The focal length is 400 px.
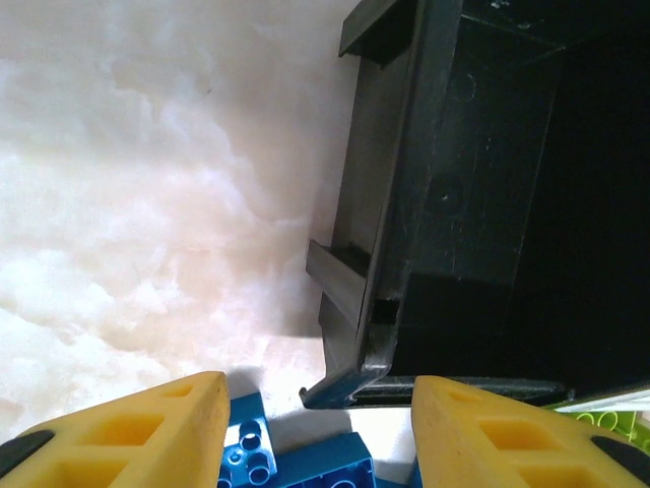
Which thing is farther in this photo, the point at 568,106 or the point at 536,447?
the point at 568,106

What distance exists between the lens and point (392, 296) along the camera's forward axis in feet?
0.335

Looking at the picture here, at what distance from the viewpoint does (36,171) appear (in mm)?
146

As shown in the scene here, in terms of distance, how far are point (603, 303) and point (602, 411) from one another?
91 millimetres

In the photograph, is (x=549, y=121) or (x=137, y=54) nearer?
(x=137, y=54)

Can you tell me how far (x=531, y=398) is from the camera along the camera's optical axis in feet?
0.558

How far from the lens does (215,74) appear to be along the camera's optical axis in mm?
156

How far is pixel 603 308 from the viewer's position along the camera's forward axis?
15.4cm

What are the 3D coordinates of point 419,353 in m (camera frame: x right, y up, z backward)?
(0.044, -0.046, -0.174)

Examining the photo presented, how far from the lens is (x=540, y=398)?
170mm

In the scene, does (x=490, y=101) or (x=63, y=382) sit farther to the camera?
(x=490, y=101)

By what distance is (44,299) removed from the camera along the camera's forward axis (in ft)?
0.507

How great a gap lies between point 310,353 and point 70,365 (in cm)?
10.0

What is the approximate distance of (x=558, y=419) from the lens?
0.069 meters

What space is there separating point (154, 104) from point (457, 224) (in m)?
0.140

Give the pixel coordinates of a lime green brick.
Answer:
(608, 417)

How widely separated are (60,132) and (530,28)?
0.203 m

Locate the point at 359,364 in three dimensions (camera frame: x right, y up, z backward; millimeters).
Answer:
(11, -31, -104)
